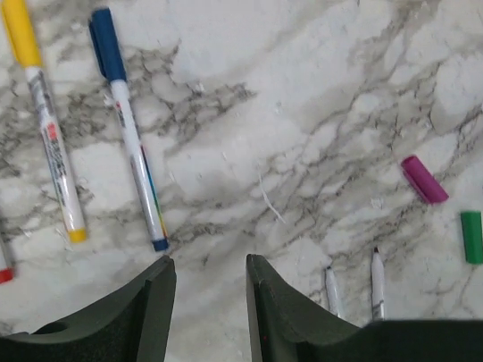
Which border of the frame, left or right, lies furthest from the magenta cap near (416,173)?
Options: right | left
left
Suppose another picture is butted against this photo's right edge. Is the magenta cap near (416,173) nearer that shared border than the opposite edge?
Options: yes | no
yes
